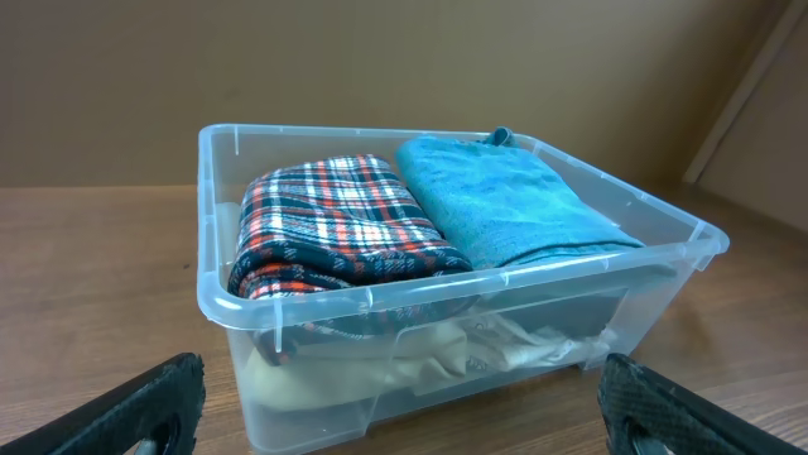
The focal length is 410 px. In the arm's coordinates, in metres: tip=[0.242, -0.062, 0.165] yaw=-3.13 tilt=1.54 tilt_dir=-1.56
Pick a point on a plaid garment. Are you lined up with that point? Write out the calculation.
Plaid garment: at (336, 228)
Spot straight below the gripper: below the picture
Offset right in the picture ≈ -0.036 m
Offset up in the picture ≈ 0.163 m
Picture right, in the arm's axes = (cos(yaw), sin(yaw)) = (cos(-3.13), sin(-3.13)) = (-1.000, -0.012)
Picture up, in the arm's axes = (-sin(yaw), cos(yaw)) = (0.012, -1.000)
Move = offset right × picture right + offset up × picture up = -0.036 × (-1.000, -0.012) + 0.163 × (0.012, -1.000) = (0.038, -0.163) m
Goal = tip + move = (0.242, -0.062) + (0.038, -0.163) = (0.280, -0.225) m
Length of the move = √(0.038² + (-0.163)²) = 0.167 m
Lined up (within 0.02 m)? 0.167 ≥ 0.02, so no
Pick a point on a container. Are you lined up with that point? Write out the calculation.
Container: at (441, 285)
Spot straight below the gripper: below the picture
Offset right in the picture ≈ 0.025 m
Offset up in the picture ≈ 0.104 m
Picture right, in the arm's axes = (cos(yaw), sin(yaw)) = (cos(-3.13), sin(-3.13)) = (-1.000, -0.012)
Picture up, in the arm's axes = (-sin(yaw), cos(yaw)) = (0.012, -1.000)
Move = offset right × picture right + offset up × picture up = 0.025 × (-1.000, -0.012) + 0.104 × (0.012, -1.000) = (-0.024, -0.104) m
Goal = tip + move = (0.242, -0.062) + (-0.024, -0.104) = (0.218, -0.166) m
Length of the move = √((-0.024)² + (-0.104)²) = 0.107 m
Lined up (within 0.02 m)? 0.107 ≥ 0.02, so no
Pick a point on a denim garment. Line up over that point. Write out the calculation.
Denim garment: at (518, 207)
Spot straight below the gripper: below the picture
Offset right in the picture ≈ 0.104 m
Offset up in the picture ≈ 0.246 m
Picture right, in the arm's axes = (cos(yaw), sin(yaw)) = (cos(-3.13), sin(-3.13)) = (-1.000, -0.012)
Picture up, in the arm's axes = (-sin(yaw), cos(yaw)) = (0.012, -1.000)
Move = offset right × picture right + offset up × picture up = 0.104 × (-1.000, -0.012) + 0.246 × (0.012, -1.000) = (-0.101, -0.247) m
Goal = tip + move = (0.242, -0.062) + (-0.101, -0.247) = (0.141, -0.309) m
Length of the move = √((-0.101)² + (-0.247)²) = 0.267 m
Lined up to begin with (within 0.02 m)? 0.267 ≥ 0.02, so no
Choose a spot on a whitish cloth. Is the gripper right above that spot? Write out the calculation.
Whitish cloth: at (441, 360)
Spot straight below the gripper: below the picture
Offset right in the picture ≈ 0.040 m
Offset up in the picture ≈ 0.122 m
Picture right, in the arm's axes = (cos(yaw), sin(yaw)) = (cos(-3.13), sin(-3.13)) = (-1.000, -0.012)
Picture up, in the arm's axes = (-sin(yaw), cos(yaw)) = (0.012, -1.000)
Move = offset right × picture right + offset up × picture up = 0.040 × (-1.000, -0.012) + 0.122 × (0.012, -1.000) = (-0.039, -0.122) m
Goal = tip + move = (0.242, -0.062) + (-0.039, -0.122) = (0.203, -0.184) m
Length of the move = √((-0.039)² + (-0.122)²) = 0.128 m
Lined up (within 0.02 m)? 0.128 ≥ 0.02, so no
